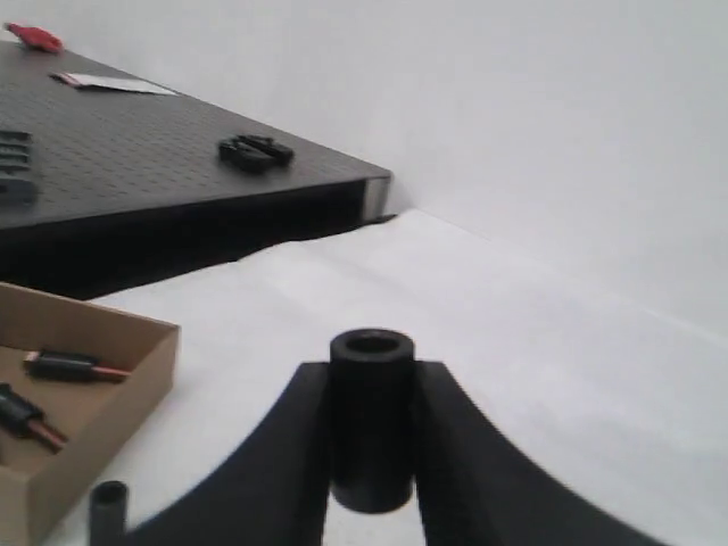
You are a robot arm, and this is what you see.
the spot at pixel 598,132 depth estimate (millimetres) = 721
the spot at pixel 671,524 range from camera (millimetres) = 375
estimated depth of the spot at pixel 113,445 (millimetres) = 333
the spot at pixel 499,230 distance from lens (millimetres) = 828
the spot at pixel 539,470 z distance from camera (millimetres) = 77
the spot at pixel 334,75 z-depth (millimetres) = 954
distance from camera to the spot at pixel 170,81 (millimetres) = 1236
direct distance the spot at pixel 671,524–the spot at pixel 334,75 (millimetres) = 792
